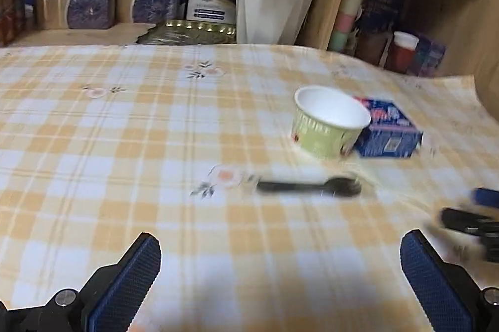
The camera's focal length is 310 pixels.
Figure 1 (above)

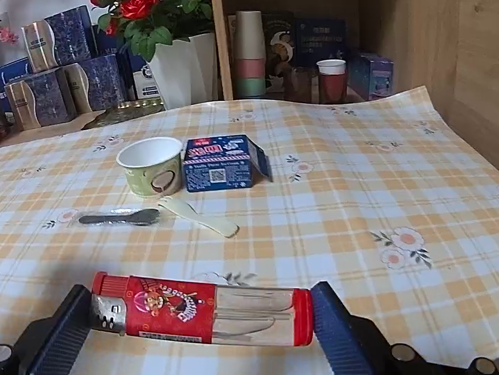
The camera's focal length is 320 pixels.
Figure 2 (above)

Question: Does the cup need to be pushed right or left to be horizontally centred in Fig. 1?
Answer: left

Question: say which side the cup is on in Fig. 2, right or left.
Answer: left

